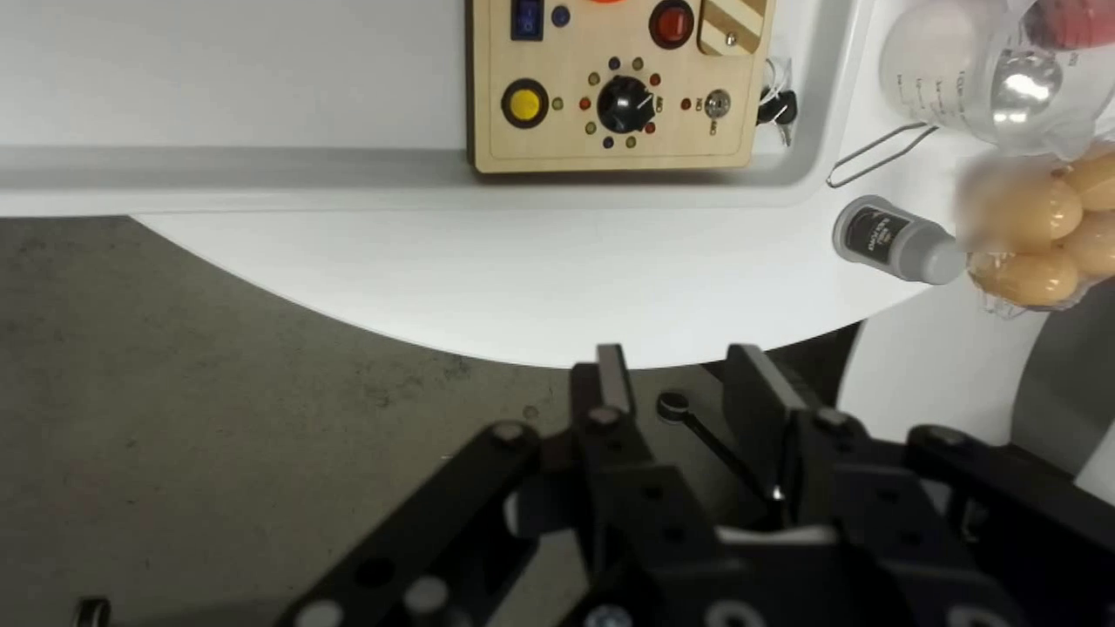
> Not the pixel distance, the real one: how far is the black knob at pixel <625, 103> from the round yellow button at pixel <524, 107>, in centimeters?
About 4.9 cm
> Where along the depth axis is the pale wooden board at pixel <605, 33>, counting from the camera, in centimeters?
About 30.0 cm
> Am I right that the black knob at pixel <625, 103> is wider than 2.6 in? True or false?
False
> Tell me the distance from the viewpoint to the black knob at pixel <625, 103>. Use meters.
About 0.310 m
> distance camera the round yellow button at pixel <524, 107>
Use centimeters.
About 30.6 cm
